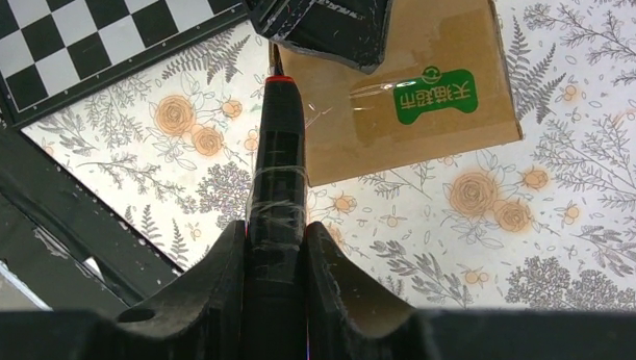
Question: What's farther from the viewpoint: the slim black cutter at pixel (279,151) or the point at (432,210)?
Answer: the point at (432,210)

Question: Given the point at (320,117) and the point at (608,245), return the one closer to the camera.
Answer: the point at (320,117)

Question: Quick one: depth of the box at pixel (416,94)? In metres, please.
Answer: roughly 0.243 m

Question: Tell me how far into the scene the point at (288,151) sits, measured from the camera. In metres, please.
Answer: roughly 0.151 m

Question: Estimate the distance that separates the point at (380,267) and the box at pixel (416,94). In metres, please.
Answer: roughly 0.231 m

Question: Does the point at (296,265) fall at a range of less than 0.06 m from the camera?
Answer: no

